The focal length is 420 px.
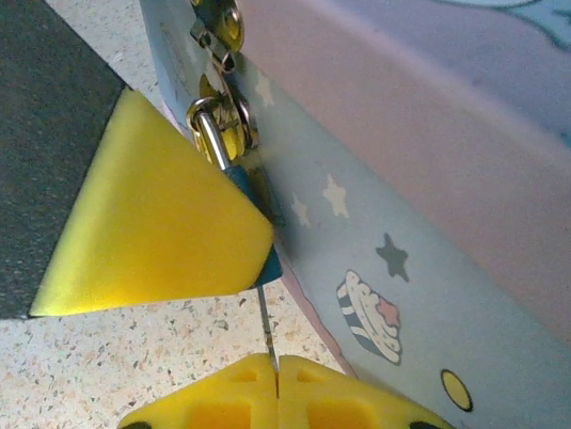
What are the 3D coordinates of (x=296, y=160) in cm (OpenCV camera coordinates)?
(0.2, -1.0, 7.5)

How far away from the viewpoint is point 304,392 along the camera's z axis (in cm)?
7.3

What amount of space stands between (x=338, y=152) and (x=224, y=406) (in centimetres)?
4.7

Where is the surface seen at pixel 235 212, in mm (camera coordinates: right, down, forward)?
(-9, 0, 72)

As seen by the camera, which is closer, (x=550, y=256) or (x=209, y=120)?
(x=550, y=256)

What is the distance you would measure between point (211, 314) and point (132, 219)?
11.9cm

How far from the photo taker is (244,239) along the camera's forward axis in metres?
0.075

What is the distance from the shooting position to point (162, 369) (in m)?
0.166

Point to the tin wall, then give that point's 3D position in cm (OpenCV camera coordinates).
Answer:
(409, 283), at (1.8, 1.0, 6.0)

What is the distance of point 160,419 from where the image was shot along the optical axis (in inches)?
2.52

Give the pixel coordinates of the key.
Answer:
(265, 319)

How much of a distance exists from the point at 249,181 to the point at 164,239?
0.121 ft

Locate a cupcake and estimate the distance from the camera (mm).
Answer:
(366, 319), 76 mm

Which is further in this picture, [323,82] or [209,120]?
[209,120]

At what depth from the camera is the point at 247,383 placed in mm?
76

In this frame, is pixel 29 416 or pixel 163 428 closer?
pixel 163 428

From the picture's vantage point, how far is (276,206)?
0.092 metres

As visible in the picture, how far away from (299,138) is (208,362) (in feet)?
0.392

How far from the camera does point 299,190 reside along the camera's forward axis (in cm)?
7.9

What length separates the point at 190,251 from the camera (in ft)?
0.223
